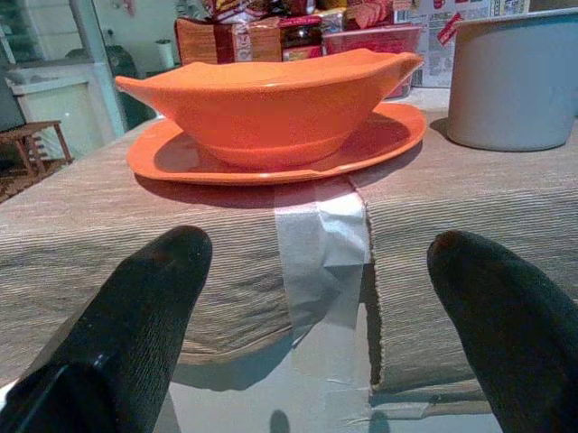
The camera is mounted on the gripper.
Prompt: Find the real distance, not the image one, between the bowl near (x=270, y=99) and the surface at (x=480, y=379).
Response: 13.7 centimeters

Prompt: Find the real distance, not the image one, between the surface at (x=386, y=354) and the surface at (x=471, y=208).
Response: 9.8 centimeters

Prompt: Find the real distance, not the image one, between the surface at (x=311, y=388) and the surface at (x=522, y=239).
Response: 18.0 centimeters

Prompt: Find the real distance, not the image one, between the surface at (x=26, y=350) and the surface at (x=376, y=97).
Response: 25.1 centimeters

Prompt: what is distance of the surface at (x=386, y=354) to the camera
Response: 21.5 centimeters

